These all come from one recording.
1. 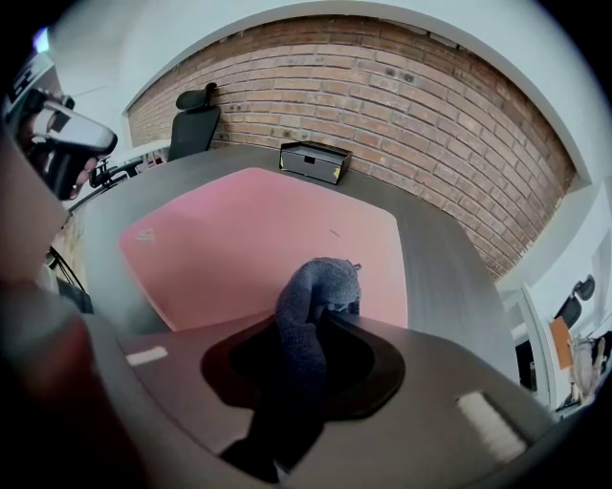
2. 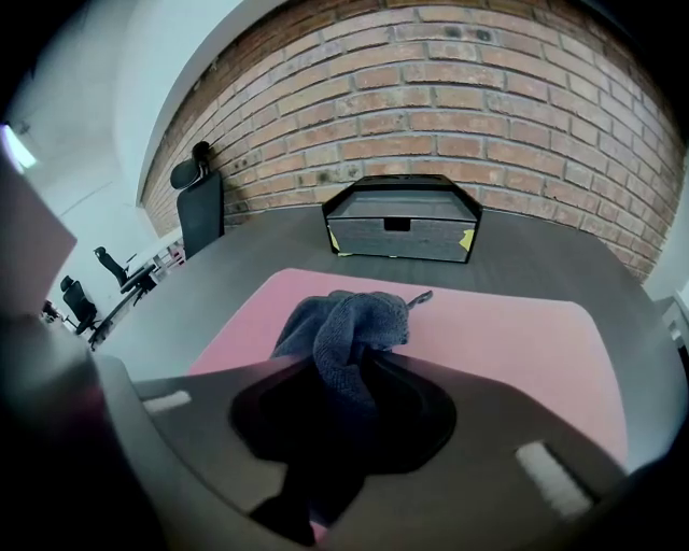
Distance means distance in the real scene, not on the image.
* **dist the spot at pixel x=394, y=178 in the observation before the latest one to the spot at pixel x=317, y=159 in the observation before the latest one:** 0.38 m.
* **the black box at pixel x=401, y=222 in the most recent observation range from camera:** 0.19 m.
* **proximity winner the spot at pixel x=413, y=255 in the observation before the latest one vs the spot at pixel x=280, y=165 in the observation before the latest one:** The spot at pixel x=413, y=255 in the observation before the latest one.
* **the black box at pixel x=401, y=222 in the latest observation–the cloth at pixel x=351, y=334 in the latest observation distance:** 0.15 m.
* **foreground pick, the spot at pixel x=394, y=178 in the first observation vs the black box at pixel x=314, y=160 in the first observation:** The black box at pixel x=314, y=160 in the first observation.
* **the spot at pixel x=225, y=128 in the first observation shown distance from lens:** 0.72 m.
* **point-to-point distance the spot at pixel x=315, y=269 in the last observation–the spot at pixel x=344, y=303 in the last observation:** 0.14 m.
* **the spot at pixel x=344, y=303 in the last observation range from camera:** 0.11 m.
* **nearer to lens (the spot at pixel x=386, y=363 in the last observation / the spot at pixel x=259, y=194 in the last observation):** The spot at pixel x=386, y=363 in the last observation.
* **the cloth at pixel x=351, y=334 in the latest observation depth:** 0.10 m.
